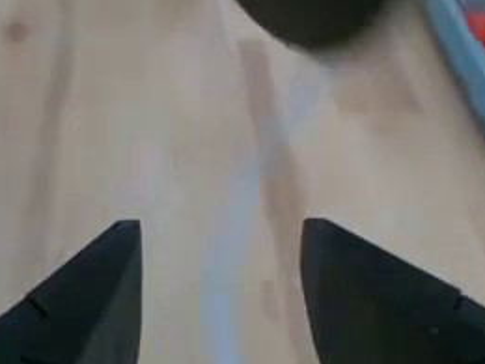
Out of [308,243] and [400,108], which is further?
[400,108]

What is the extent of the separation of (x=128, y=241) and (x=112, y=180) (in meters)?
0.178

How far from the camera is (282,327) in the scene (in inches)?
9.25

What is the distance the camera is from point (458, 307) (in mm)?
76

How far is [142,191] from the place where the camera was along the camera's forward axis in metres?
0.263

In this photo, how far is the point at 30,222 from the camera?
246 millimetres

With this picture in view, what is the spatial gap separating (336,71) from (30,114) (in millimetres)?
160

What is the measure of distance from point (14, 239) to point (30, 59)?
4.32 inches

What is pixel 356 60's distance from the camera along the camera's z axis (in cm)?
33.0

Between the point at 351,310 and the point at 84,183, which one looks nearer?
the point at 351,310

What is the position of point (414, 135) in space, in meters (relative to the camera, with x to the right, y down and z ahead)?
(0.082, -0.023, 0.302)

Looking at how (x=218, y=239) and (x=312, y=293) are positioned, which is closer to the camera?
(x=312, y=293)

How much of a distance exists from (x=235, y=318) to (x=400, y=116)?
0.139 metres

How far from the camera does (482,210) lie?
0.921 ft

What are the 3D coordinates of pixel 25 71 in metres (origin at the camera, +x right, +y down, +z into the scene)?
(-0.113, -0.057, 0.296)

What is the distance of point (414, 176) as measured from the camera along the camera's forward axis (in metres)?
0.287

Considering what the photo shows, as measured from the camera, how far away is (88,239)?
0.245 m
